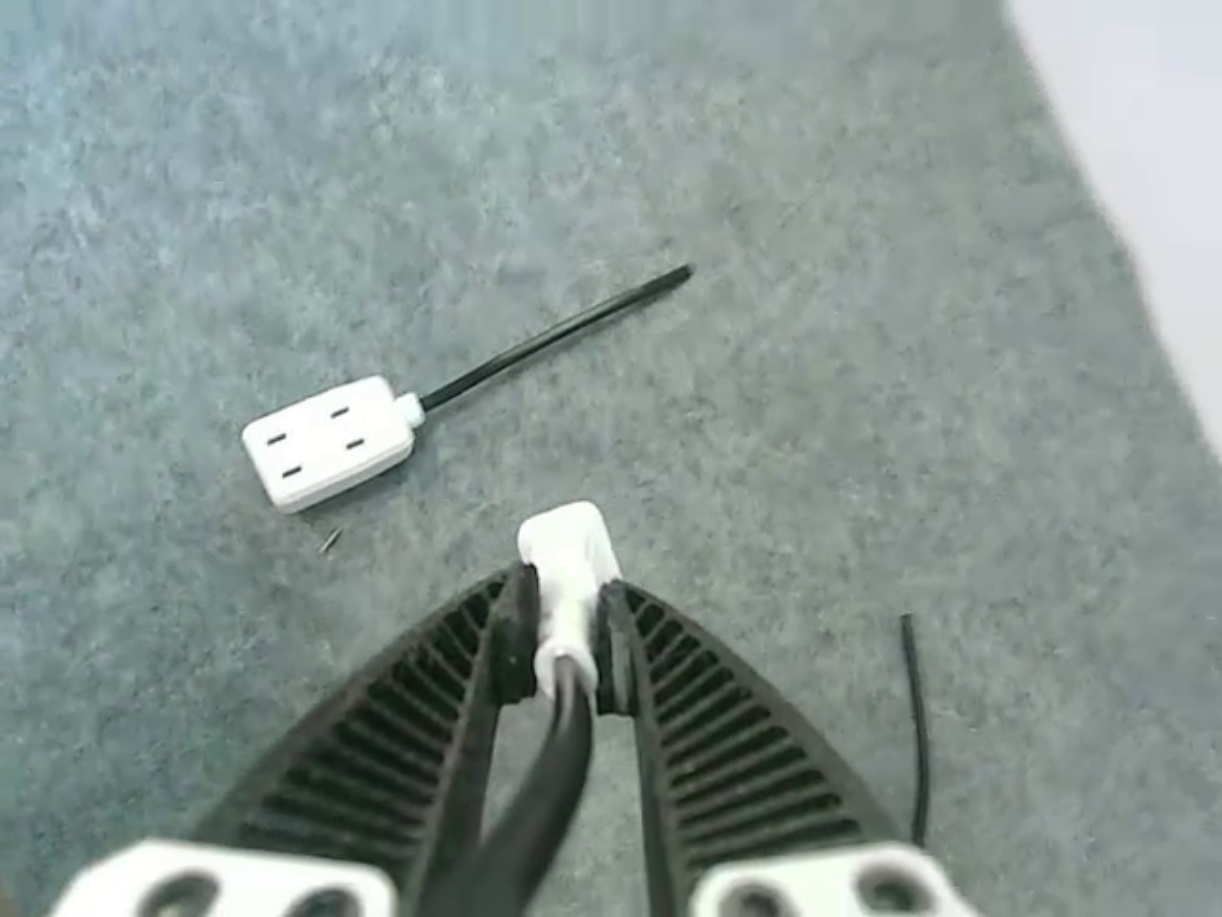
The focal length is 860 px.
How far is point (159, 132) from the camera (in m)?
0.320
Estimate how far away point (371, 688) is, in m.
0.098
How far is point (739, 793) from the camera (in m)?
0.088
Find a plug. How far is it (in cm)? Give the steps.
Pixel: (312, 449)
Edge pixels: (259, 474), (419, 401)
Apparent size = sqrt((419 - 259)^2 + (474 - 401)^2) = 176 px
Physical size: about 5.7 cm
Distance from the camera = focal length * physical size / apparent size = 860 * 5.7 / 176 = 27.9 cm
